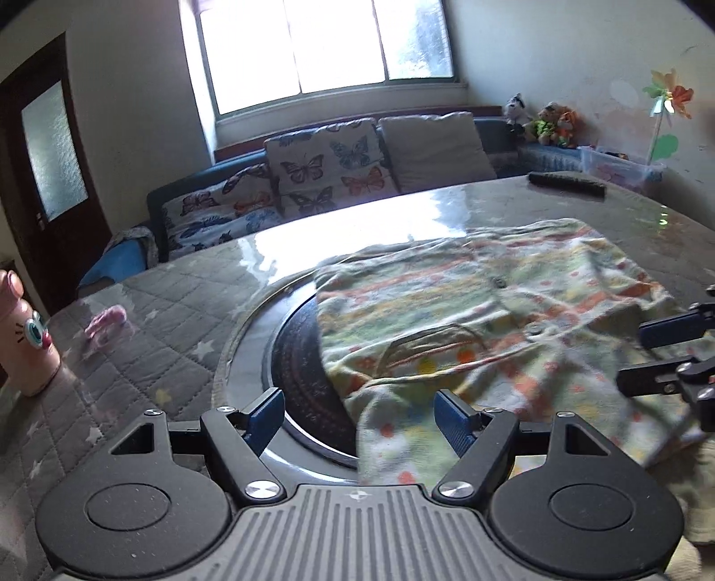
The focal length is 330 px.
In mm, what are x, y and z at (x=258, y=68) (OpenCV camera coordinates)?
(-790, -1896, 1954)

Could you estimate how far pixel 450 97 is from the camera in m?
2.309

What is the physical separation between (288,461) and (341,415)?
0.044 m

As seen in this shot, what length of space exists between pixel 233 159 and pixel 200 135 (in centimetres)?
25.7

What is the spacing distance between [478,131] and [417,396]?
2.065 meters

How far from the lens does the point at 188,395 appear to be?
0.228 meters

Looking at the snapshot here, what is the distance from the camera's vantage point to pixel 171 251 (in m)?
1.393

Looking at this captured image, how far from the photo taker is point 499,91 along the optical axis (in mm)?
1948

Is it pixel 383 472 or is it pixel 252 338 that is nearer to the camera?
pixel 383 472

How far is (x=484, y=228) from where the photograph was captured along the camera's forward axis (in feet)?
1.260

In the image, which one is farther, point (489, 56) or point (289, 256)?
point (489, 56)

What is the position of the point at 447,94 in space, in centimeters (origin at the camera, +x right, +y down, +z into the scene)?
(73.5, -186.1, 229.5)

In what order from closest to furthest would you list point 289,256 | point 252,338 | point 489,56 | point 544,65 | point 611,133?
point 252,338 < point 289,256 < point 611,133 < point 544,65 < point 489,56

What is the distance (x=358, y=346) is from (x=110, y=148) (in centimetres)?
208.1

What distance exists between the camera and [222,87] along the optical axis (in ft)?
6.395

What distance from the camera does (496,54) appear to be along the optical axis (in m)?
1.754

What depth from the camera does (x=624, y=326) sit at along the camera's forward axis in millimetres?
181

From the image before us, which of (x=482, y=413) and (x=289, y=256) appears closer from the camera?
(x=482, y=413)

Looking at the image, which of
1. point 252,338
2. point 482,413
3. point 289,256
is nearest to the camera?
point 482,413

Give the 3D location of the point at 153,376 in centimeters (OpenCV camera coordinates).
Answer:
(-18.4, 5.6, 25.0)

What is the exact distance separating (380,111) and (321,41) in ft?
2.604

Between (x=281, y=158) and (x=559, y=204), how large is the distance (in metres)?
1.458

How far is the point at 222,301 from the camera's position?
0.340 m
